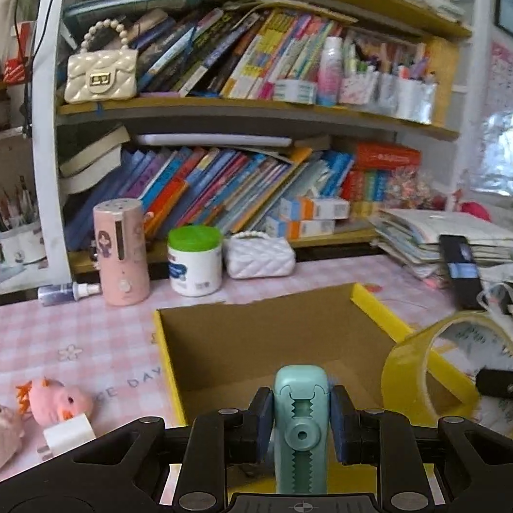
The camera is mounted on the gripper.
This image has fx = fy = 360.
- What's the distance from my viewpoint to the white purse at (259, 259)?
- Around 64.2 cm.
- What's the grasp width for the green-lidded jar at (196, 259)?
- Around 9.0 cm.
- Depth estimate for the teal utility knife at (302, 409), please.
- Around 12.7 cm.
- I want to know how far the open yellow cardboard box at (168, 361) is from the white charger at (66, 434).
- Around 13.9 cm.
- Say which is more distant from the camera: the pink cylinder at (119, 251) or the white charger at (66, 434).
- The pink cylinder.
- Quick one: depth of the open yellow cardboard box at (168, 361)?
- Around 27.6 cm.
